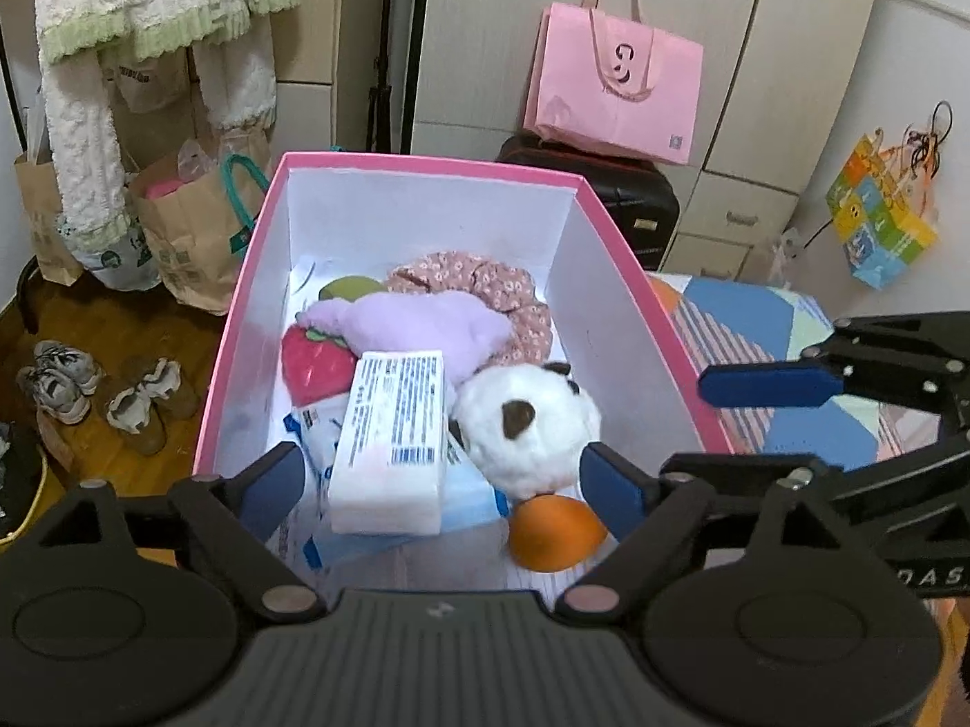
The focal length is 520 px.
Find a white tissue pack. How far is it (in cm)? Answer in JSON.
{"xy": [390, 456], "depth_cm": 18.7}
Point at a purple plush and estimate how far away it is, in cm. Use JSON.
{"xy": [452, 322], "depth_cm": 28.0}
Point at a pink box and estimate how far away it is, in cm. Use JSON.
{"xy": [336, 213], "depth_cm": 33.8}
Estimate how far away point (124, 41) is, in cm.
55.2
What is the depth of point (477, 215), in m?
0.348
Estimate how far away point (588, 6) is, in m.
0.807
